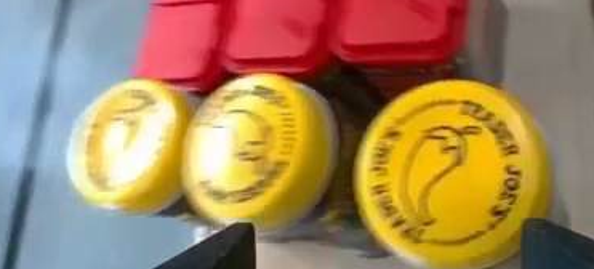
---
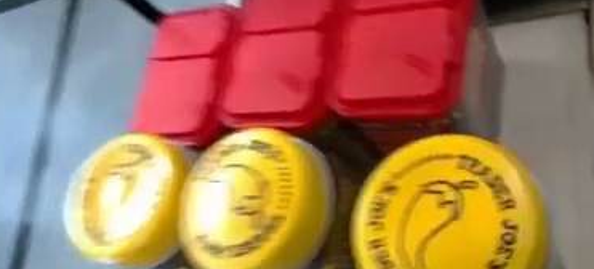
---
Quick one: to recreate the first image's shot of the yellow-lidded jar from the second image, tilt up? no
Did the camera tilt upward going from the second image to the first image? no
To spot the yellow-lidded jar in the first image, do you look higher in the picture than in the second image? yes
